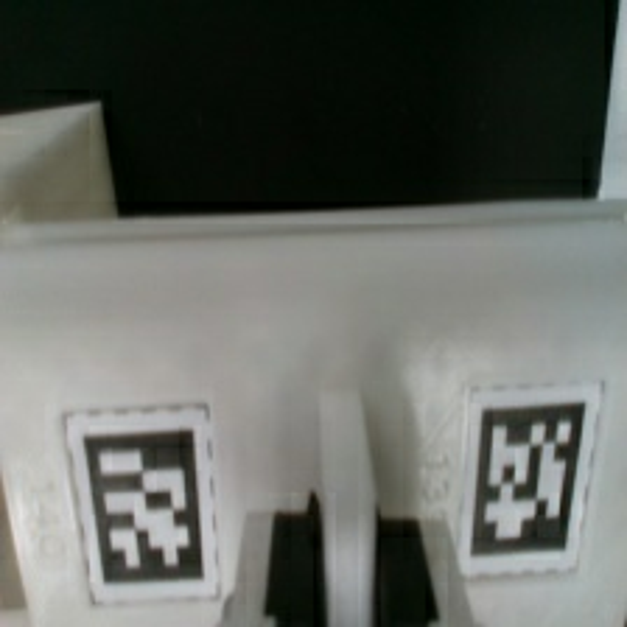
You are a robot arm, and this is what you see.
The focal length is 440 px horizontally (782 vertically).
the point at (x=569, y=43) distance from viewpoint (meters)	0.13
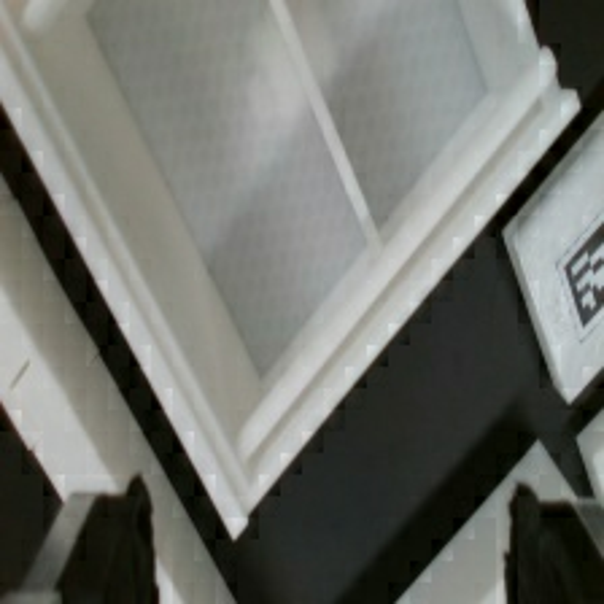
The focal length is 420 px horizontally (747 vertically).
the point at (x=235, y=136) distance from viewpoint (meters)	0.18
